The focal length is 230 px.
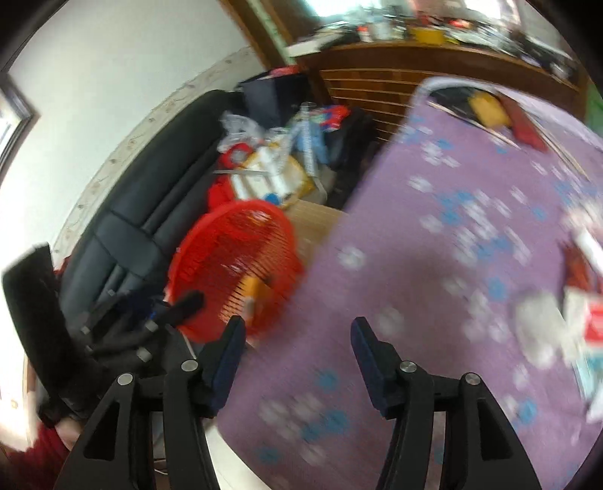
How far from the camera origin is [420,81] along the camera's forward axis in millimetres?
523

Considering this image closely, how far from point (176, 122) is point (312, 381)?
47.72 inches

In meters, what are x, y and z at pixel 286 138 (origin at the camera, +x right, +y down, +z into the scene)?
(-0.044, -0.503, 0.855)

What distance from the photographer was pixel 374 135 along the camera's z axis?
2.892 ft

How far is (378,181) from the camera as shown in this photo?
0.937 feet

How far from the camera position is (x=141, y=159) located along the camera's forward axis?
2.760 feet

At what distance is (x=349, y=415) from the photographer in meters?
0.171

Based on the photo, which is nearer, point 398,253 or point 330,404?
point 330,404

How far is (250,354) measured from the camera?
0.794ft

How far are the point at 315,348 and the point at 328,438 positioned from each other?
0.306 ft

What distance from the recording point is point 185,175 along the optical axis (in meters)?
0.932

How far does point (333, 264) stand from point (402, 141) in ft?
0.771

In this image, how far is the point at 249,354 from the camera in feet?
0.794

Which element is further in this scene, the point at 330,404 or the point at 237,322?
the point at 330,404

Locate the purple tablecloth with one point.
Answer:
[433,264]

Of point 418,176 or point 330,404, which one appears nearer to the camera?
point 330,404

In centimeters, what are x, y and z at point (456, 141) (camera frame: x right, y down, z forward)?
(25.0, -18.8, 26.5)

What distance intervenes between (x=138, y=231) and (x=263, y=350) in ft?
3.143
